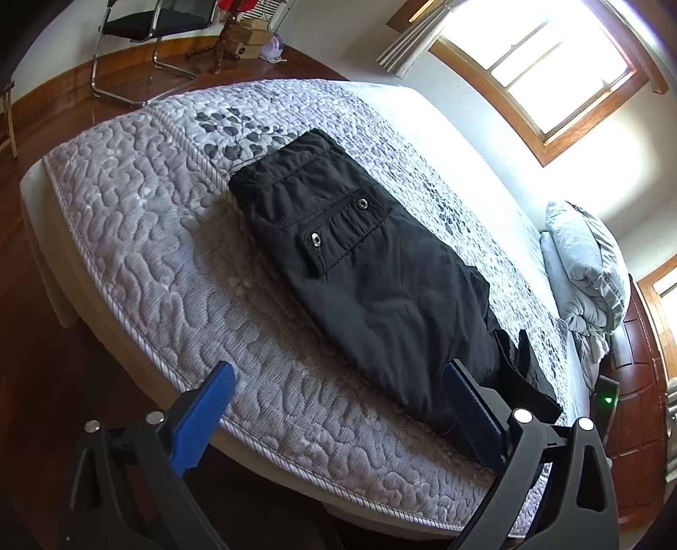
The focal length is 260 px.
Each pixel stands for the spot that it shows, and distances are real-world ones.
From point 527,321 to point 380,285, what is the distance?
24.48 inches

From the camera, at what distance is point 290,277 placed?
0.203 meters

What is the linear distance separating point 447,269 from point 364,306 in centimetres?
14.4

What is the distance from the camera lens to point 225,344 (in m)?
0.190

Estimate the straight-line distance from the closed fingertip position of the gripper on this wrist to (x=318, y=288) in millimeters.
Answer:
94

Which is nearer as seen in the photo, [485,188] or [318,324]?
[318,324]

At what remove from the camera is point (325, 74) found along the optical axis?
181.4 centimetres

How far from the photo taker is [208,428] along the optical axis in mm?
78

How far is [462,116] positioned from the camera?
5.235ft

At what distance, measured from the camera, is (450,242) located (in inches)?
19.25

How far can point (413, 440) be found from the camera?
242mm

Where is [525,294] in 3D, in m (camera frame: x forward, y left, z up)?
(0.707, -0.631, -0.022)

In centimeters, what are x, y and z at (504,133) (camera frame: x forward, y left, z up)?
(151.7, -136.0, 126.8)

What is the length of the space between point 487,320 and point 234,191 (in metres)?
0.388

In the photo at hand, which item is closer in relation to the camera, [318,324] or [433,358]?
[318,324]

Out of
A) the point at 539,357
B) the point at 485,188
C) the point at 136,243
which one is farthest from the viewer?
the point at 485,188

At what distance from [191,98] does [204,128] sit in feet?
0.340

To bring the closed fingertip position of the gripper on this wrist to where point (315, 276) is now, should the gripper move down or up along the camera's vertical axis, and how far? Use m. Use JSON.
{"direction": "up", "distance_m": 0.045}

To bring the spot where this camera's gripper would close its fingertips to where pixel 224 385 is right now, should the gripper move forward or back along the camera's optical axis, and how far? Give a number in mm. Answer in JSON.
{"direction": "back", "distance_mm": 33}

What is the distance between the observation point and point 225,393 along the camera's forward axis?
98mm

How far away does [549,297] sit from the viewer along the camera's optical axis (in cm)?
90.4

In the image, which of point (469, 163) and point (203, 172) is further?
point (469, 163)

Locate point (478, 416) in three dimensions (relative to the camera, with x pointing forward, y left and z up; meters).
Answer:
(0.076, -0.051, -0.047)

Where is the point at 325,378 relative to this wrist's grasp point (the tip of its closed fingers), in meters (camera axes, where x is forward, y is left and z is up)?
(0.094, 0.011, -0.047)

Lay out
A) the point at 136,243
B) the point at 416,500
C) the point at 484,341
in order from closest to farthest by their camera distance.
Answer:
the point at 136,243, the point at 416,500, the point at 484,341

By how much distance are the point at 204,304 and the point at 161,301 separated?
1.48 inches

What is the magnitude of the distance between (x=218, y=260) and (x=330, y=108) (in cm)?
49.0
